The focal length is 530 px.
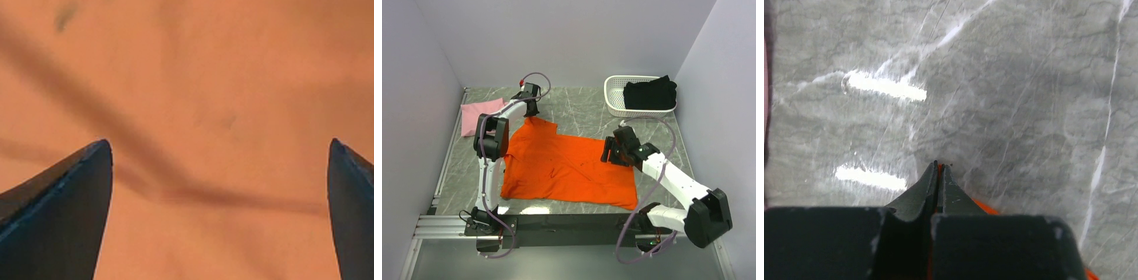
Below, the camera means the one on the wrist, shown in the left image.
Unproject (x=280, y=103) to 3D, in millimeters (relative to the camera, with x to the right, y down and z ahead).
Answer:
(42, -16, 230)

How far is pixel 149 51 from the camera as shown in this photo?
0.244 m

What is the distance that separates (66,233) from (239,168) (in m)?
0.145

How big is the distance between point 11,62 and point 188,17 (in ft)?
0.335

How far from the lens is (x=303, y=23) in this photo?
0.212 m

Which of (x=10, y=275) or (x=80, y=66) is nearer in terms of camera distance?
(x=10, y=275)

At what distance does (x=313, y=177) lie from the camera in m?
0.240

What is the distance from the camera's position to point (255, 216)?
10.24 inches

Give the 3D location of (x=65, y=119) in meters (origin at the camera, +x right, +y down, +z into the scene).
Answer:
(-0.062, -0.011, 0.279)

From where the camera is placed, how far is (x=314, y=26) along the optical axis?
0.211 m

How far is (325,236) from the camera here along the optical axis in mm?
251

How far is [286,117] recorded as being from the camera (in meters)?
0.232

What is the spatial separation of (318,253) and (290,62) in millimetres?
97

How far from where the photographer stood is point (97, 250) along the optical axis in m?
0.141

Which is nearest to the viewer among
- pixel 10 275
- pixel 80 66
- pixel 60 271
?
pixel 10 275

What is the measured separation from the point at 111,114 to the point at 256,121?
2.91 inches

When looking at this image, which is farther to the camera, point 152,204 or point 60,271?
point 152,204

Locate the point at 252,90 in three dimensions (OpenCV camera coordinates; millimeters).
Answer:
(29, -22, 233)

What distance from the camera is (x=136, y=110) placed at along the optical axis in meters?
0.260

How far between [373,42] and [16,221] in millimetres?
161

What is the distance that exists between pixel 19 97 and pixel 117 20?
0.248 feet

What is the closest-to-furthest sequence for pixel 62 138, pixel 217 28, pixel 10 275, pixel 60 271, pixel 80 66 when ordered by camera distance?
pixel 10 275, pixel 60 271, pixel 217 28, pixel 80 66, pixel 62 138
